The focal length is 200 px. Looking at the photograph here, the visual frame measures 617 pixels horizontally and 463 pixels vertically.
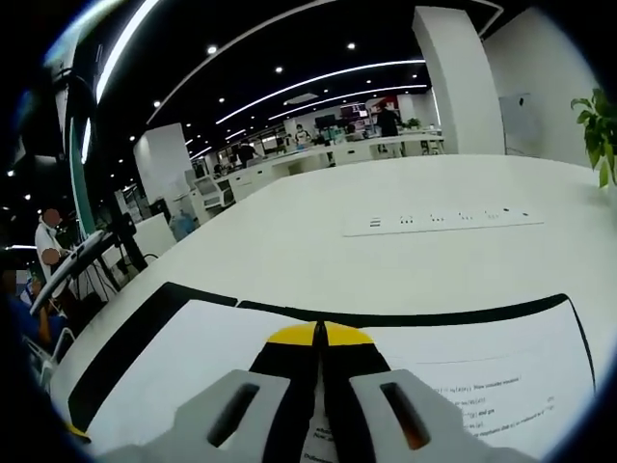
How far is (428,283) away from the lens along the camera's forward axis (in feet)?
0.462

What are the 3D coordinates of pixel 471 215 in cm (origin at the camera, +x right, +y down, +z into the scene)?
(20.1, -2.8, 20.6)

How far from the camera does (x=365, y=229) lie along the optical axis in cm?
25.1

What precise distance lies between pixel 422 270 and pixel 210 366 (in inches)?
7.23

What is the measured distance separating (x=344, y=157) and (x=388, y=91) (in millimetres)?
4965

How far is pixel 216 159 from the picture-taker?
5.117m

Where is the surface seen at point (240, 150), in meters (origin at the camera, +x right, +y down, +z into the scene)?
(-1.797, -2.045, 4.305)

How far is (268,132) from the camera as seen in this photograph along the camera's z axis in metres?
5.222

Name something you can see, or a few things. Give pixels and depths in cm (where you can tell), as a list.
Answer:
- folder (120,347)
- power strip (443,222): 21.2 cm
- printed page (501,386)

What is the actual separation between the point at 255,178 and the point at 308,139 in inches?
134.00

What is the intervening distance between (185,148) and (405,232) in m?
5.216

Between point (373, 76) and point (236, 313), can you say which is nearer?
point (236, 313)

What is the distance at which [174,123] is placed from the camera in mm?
3395

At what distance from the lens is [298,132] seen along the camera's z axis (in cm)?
508.6

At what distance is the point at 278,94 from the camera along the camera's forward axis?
4.243 meters

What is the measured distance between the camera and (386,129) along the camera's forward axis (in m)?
3.601

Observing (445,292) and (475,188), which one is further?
(475,188)

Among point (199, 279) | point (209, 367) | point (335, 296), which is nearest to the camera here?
point (209, 367)
